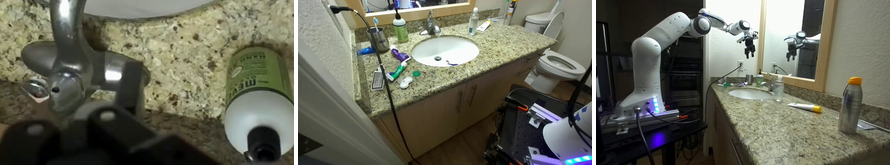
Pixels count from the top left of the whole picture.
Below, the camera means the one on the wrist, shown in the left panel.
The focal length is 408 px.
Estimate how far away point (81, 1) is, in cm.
39.2
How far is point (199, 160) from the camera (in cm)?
9.0
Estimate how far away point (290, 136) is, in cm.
35.4
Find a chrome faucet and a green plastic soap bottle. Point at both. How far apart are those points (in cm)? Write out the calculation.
Chrome faucet: at (67, 10), depth ≈ 39.0 cm
Green plastic soap bottle: at (260, 98), depth ≈ 35.5 cm
Difference in the image plane ≈ 19.5 cm
Depth difference = 39.0 − 35.5 = 3.5 cm
Straight-line distance = √(difference in the image plane² + depth difference²) = √(19.5² + 3.5²) = 19.8 cm
